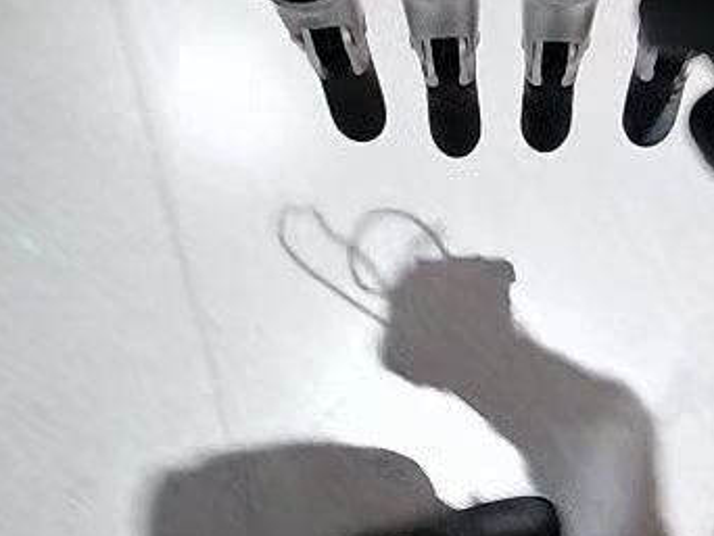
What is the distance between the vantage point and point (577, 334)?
52.1cm

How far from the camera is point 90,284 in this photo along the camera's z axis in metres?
0.573

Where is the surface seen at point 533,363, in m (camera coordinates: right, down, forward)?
(0.146, 0.079, 0.522)

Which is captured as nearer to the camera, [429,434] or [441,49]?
[441,49]

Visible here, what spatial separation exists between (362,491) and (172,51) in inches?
15.90

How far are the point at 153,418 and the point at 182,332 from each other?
0.071m

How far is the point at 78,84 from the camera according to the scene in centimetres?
60.9

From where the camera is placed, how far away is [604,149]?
54.4 cm

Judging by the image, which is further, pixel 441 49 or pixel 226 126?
pixel 226 126

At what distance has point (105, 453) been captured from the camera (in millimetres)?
545

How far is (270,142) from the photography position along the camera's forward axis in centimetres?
58.0

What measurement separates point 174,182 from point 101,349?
0.148 m

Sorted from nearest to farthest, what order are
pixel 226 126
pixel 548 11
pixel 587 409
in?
1. pixel 548 11
2. pixel 587 409
3. pixel 226 126

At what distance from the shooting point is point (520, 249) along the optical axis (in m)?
0.539

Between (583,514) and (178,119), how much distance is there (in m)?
0.470

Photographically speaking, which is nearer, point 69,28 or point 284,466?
point 284,466

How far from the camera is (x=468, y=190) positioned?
553 mm

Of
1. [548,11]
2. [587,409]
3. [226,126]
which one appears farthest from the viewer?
[226,126]

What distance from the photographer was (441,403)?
1.723 feet

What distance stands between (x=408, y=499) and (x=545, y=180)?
11.43 inches

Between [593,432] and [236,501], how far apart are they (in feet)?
0.957

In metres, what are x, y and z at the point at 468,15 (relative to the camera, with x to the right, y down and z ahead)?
(0.026, -0.059, 0.155)

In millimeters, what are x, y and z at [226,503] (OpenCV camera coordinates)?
(-101, 187, 527)
